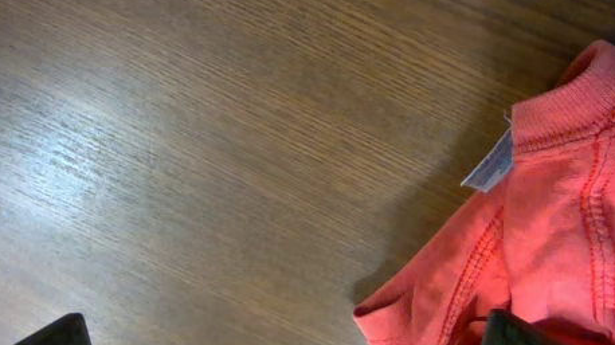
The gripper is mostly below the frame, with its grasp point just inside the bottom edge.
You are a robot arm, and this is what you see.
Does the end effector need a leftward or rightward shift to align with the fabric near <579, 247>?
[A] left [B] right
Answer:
B
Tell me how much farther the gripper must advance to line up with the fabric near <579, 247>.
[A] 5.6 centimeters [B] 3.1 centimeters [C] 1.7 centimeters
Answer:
A
